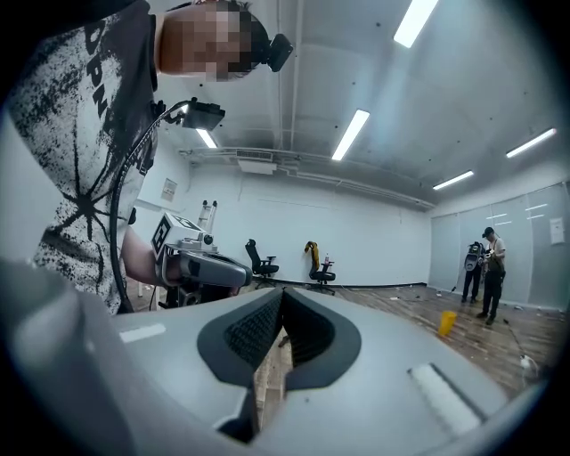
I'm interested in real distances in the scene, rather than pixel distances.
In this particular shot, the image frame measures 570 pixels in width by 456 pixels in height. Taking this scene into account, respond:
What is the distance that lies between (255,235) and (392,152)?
4050mm

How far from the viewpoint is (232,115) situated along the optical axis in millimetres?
2111

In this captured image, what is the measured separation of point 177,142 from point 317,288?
17.195 feet

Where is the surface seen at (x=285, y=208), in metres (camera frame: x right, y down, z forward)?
(-0.024, -0.408, 3.573)

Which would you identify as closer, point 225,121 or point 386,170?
point 225,121

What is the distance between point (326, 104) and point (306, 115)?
418 millimetres

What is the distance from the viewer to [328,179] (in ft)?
11.504

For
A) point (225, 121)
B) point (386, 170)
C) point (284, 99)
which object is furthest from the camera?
point (386, 170)

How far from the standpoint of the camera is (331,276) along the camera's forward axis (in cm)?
303.7

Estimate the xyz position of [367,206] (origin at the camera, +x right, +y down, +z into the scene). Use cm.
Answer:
(241.2, -53.1, 362.1)

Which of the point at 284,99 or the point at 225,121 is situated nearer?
the point at 284,99

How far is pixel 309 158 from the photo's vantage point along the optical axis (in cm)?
315.8

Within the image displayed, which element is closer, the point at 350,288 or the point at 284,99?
the point at 284,99

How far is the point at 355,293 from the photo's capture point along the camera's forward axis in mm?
2976

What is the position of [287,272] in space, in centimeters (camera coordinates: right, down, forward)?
(2.2, 119.7, 315.8)

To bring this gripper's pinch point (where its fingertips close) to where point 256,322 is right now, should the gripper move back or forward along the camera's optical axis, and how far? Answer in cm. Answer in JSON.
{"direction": "back", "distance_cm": 3.7}

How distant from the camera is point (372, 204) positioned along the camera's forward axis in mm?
3635

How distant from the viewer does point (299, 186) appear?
146.79 inches

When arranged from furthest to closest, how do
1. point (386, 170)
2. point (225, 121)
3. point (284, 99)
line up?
point (386, 170) > point (225, 121) > point (284, 99)

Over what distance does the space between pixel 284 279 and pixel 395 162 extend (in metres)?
4.227

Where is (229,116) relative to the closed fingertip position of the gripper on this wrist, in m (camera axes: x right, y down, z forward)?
(-1.131, -2.208, 2.025)

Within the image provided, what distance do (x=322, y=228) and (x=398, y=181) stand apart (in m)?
3.057

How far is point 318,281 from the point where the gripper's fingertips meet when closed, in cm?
346.0

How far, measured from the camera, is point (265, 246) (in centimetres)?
332.5

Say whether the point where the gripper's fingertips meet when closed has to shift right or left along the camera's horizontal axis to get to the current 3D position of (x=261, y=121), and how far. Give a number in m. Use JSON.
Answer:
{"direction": "left", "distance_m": 0.491}

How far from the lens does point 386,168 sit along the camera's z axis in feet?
10.224

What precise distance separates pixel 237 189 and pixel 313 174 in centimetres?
219.3
